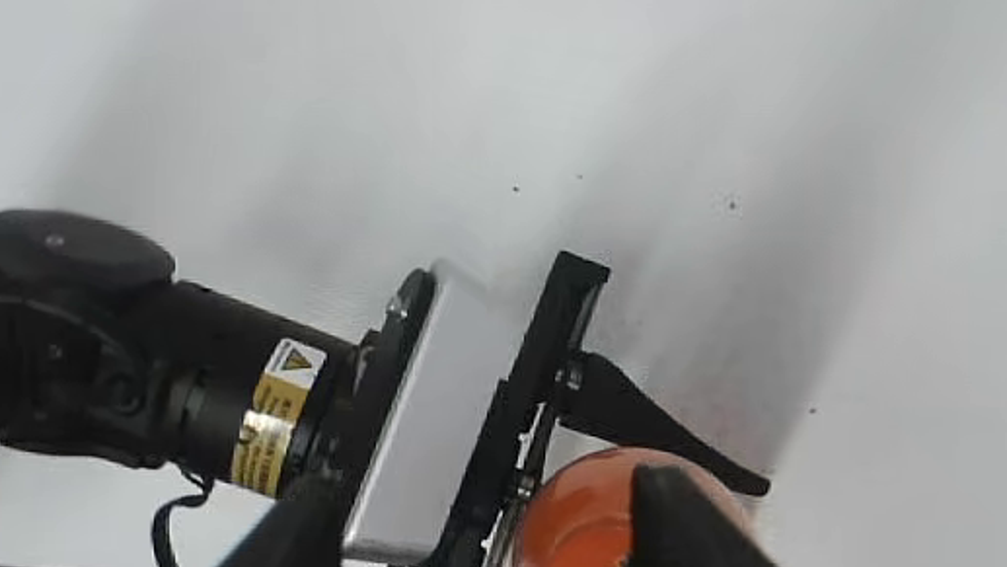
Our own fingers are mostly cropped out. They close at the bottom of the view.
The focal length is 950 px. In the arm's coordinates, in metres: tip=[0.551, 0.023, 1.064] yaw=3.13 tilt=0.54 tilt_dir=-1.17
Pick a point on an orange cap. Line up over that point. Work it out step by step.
Orange cap: pixel (573, 546)
Going straight down, the gripper lands at: (577, 480)
Gap right in the picture: about 0.003 m
Gap up in the picture: about -0.010 m
Picture right, in the arm's axes = (cos(yaw), sin(yaw)) = (cos(3.13), sin(3.13)) = (-1.000, 0.012)
Picture up, in the arm's axes = (-sin(yaw), cos(yaw)) = (-0.012, -1.000)
Move = gap right * picture right + gap up * picture up = 0.003 * (-1.000, 0.012) + (-0.010) * (-0.012, -1.000) = (-0.003, 0.010) m
Goal = tip + move = (0.551, 0.023) + (-0.003, 0.010) = (0.548, 0.033) m
Length of the move = sqrt((-0.003)^2 + 0.010^2) = 0.010 m
Lined up already (within 0.02 m)? 0.010 < 0.02, so yes
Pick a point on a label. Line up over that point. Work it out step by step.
Label: pixel (295, 365)
Going straight down, the gripper lands at: (577, 480)
Gap right in the picture: about -0.090 m
Gap up in the picture: about 0.029 m
Picture right, in the arm's axes = (cos(yaw), sin(yaw)) = (cos(3.13), sin(3.13)) = (-1.000, 0.012)
Picture up, in the arm's axes = (-sin(yaw), cos(yaw)) = (-0.012, -1.000)
Move = gap right * picture right + gap up * picture up = -0.090 * (-1.000, 0.012) + 0.029 * (-0.012, -1.000) = (0.090, -0.030) m
Goal = tip + move = (0.551, 0.023) + (0.090, -0.030) = (0.641, -0.007) m
Length of the move = sqrt(0.090^2 + (-0.030)^2) = 0.095 m
Lined up already (within 0.02 m)? 0.095 >= 0.02, so no
